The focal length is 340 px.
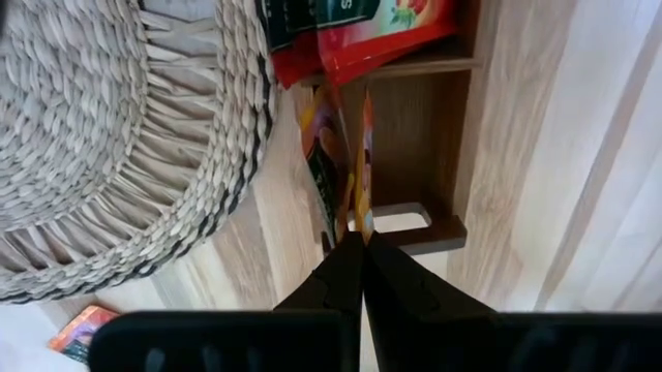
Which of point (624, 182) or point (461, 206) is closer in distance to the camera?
point (461, 206)

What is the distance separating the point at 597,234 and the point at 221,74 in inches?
11.41

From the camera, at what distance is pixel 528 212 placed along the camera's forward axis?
9.38 inches

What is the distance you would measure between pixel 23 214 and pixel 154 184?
83 millimetres

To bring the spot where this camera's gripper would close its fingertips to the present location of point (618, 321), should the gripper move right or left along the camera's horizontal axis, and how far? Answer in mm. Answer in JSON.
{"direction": "right", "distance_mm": 20}

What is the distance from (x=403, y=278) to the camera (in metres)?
0.072

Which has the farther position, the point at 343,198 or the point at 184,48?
the point at 184,48

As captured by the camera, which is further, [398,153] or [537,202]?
[537,202]

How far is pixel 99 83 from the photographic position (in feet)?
0.533

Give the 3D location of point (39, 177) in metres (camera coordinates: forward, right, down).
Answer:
(0.187, -0.165, -0.007)

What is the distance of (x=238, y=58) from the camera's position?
163 millimetres

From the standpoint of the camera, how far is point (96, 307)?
25.0 centimetres

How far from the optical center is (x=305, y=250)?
0.239 metres

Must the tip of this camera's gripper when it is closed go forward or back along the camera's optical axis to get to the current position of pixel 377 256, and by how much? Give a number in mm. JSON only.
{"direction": "back", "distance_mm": 25}

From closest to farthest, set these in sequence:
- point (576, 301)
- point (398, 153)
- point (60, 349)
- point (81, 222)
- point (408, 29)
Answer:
point (408, 29) < point (398, 153) < point (81, 222) < point (60, 349) < point (576, 301)

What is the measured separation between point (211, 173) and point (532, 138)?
0.639 feet

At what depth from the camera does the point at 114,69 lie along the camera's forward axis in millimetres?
160

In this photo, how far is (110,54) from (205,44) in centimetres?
4.5

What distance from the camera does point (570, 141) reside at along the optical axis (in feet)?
0.684

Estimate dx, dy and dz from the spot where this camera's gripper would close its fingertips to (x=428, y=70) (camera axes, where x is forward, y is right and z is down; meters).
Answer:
(0.019, 0.027, -0.065)

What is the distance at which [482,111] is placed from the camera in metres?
0.192

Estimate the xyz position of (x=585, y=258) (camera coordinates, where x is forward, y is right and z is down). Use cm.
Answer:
(27.1, 20.7, 5.7)

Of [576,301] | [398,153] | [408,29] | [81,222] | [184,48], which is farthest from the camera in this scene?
[576,301]

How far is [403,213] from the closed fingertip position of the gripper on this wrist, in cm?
8.7

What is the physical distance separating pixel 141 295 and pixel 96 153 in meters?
0.120

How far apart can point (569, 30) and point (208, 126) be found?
196 mm

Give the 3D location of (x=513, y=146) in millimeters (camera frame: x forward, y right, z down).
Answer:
(207, 112, -27)
